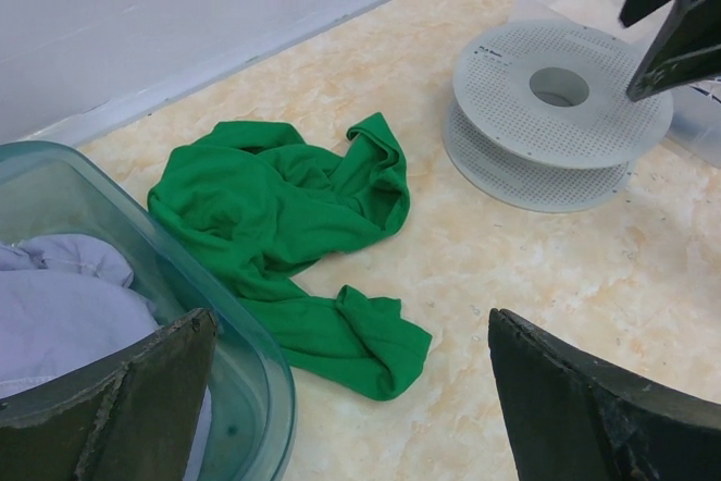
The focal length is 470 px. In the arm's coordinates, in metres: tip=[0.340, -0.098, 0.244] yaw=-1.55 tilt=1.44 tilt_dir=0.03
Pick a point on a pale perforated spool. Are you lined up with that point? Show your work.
Pale perforated spool: at (597, 135)
Going straight down, the gripper lands at: (375, 455)
Error right in the picture ≈ 0.200 m
Error up in the picture ≈ 0.244 m
Picture right, in the arm's axes = (cos(yaw), sin(yaw)) = (cos(-1.55), sin(-1.55)) = (0.021, -1.000)
Picture up, in the arm's axes = (-sin(yaw), cos(yaw)) = (1.000, 0.021)
Move = error right × picture right + error up × picture up = 0.200 × (0.021, -1.000) + 0.244 × (1.000, 0.021) = (0.248, -0.195) m
Target = tip + move = (0.340, -0.098) + (0.248, -0.195) = (0.588, -0.293) m
Length of the move = √(0.248² + (-0.195)²) = 0.315 m
Lined up (within 0.02 m)? 0.315 ≥ 0.02, so no
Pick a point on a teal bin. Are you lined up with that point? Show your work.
Teal bin: at (24, 190)
Going straight down, the gripper lands at: (375, 455)
Error right in the picture ≈ -0.294 m
Error up in the picture ≈ 0.201 m
Picture right, in the arm's axes = (cos(yaw), sin(yaw)) = (cos(-1.55), sin(-1.55)) = (0.021, -1.000)
Picture up, in the arm's axes = (-sin(yaw), cos(yaw)) = (1.000, 0.021)
Move = error right × picture right + error up × picture up = -0.294 × (0.021, -1.000) + 0.201 × (1.000, 0.021) = (0.195, 0.298) m
Target = tip + move = (0.340, -0.098) + (0.195, 0.298) = (0.535, 0.200) m
Length of the move = √(0.195² + 0.298²) = 0.356 m
Lined up (within 0.02 m)? 0.356 ≥ 0.02, so no
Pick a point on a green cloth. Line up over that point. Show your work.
Green cloth: at (266, 204)
Going straight down, the gripper lands at: (375, 455)
Error right in the picture ≈ -0.083 m
Error up in the picture ≈ 0.185 m
Picture right, in the arm's axes = (cos(yaw), sin(yaw)) = (cos(-1.55), sin(-1.55)) = (0.021, -1.000)
Picture up, in the arm's axes = (-sin(yaw), cos(yaw)) = (1.000, 0.021)
Move = error right × picture right + error up × picture up = -0.083 × (0.021, -1.000) + 0.185 × (1.000, 0.021) = (0.183, 0.087) m
Target = tip + move = (0.340, -0.098) + (0.183, 0.087) = (0.523, -0.011) m
Length of the move = √(0.183² + 0.087²) = 0.203 m
Lined up before moving (within 0.02 m)? 0.203 ≥ 0.02, so no
